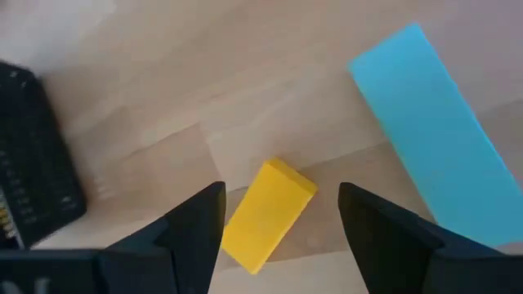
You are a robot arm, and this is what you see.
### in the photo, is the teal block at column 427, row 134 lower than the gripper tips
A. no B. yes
A.

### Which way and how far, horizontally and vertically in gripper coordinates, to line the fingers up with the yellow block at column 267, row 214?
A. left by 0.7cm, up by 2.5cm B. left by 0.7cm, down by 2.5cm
B.

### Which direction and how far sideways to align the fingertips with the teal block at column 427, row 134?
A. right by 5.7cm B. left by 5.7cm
A.

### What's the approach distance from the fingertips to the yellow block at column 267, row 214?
1.8cm

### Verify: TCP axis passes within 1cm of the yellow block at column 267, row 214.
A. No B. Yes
A.

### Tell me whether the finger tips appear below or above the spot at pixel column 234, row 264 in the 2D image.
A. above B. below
A.

